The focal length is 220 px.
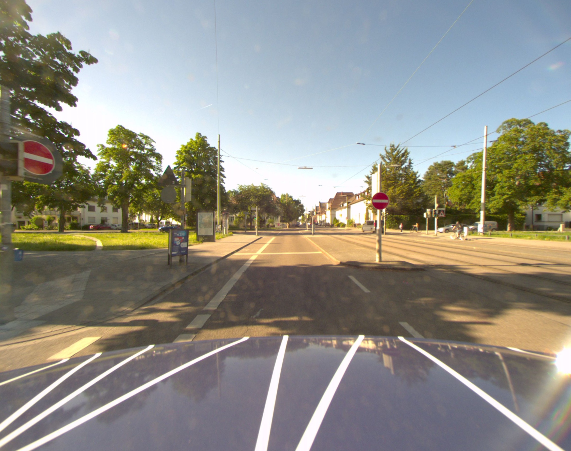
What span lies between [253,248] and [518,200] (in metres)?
28.1

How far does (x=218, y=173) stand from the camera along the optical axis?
98.5 ft

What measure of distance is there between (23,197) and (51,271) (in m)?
42.1

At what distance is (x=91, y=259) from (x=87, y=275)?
307 centimetres

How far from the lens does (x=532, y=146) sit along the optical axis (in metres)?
23.3

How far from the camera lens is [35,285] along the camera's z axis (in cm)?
594

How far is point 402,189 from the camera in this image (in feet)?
138

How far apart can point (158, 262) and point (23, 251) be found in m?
8.40

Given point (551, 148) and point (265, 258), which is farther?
point (551, 148)

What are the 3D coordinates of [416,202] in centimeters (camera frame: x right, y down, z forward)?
(2952, -524, 5016)

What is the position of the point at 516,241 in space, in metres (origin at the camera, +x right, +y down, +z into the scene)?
(19.34, 1.31, 18.65)

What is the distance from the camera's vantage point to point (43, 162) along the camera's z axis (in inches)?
163

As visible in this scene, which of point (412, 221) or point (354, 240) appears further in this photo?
point (412, 221)

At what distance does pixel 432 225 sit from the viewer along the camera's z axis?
139ft

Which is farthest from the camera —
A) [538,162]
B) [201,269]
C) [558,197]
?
[538,162]

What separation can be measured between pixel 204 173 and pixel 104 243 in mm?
14781

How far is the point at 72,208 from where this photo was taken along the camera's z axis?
1275 inches

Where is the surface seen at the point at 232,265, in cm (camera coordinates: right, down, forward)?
(-213, 158, 893)

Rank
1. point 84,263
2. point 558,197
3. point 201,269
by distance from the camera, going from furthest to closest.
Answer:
1. point 558,197
2. point 84,263
3. point 201,269

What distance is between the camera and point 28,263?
28.1 feet

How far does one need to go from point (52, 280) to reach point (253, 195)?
40.2 meters

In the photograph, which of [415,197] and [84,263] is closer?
[84,263]

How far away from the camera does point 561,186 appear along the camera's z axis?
22590mm
